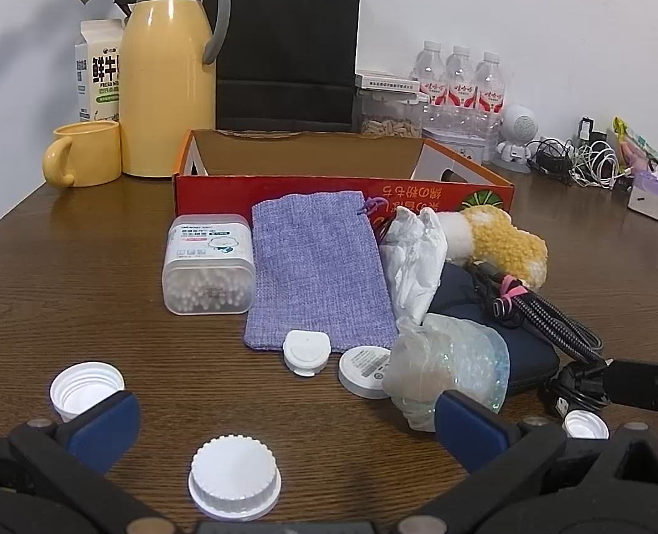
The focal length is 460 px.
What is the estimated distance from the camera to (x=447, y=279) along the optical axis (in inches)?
12.52

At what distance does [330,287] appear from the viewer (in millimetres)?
334

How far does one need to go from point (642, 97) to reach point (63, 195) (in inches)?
49.00

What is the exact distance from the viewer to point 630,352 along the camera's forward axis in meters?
0.32

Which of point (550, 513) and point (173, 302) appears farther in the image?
point (173, 302)

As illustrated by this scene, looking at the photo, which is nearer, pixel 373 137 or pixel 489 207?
pixel 489 207

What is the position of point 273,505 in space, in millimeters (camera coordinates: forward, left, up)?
(184, 23, -105)

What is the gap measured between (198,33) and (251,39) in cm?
15.5

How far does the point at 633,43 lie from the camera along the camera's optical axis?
850mm

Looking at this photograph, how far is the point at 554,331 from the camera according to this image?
275mm

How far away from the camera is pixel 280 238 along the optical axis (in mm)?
353

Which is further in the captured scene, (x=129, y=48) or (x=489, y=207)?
(x=129, y=48)

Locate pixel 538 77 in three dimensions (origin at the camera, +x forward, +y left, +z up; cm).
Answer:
(87.3, -45.9, 40.9)

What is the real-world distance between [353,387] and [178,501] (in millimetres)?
117

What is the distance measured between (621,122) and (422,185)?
2.722 ft

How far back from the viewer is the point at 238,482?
0.586 ft

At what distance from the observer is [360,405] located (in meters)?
0.25

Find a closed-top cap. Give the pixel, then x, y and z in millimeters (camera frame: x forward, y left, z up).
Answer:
[235,477], at (180, 38, -90)
